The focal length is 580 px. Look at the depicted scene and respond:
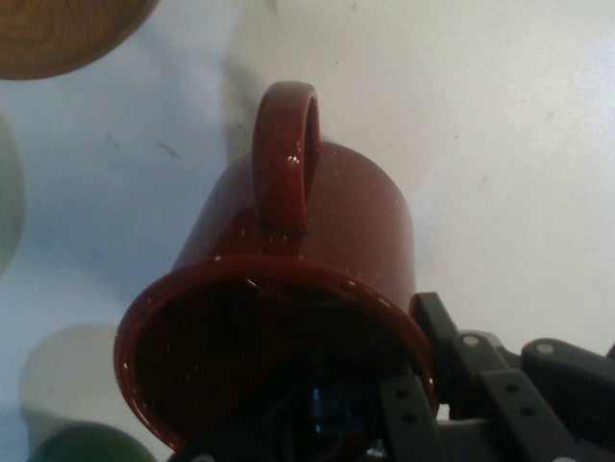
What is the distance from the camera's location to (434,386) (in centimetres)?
14.3

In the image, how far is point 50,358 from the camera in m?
0.301

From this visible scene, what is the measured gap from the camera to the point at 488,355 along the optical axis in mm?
131

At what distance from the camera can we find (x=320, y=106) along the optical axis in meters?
0.259

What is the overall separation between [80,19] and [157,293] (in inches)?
6.12

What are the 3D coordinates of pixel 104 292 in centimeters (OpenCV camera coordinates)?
(-10.1, 3.1, 28.9)

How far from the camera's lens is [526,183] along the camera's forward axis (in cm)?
26.6

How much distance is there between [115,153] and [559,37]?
20.1 cm

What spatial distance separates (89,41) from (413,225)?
162 mm

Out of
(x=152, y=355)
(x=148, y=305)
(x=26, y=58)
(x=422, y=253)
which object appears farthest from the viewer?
(x=422, y=253)

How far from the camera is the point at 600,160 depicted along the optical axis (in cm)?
26.2

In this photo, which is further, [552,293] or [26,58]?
[552,293]

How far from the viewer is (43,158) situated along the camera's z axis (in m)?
0.271

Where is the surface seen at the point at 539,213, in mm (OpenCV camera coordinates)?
(106, -8, 270)

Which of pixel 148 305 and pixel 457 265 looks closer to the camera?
pixel 148 305

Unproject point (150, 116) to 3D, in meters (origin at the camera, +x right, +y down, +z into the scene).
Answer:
(-0.071, -0.051, 0.264)

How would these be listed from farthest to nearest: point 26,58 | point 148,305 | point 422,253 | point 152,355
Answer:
point 422,253 > point 26,58 > point 152,355 > point 148,305

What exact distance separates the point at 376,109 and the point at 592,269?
128 mm

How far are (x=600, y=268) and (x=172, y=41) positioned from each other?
22.1 cm

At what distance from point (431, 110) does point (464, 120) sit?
0.050 ft

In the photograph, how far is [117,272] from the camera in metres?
0.286

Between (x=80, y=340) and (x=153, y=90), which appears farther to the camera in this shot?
(x=80, y=340)

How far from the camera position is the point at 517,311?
0.284m
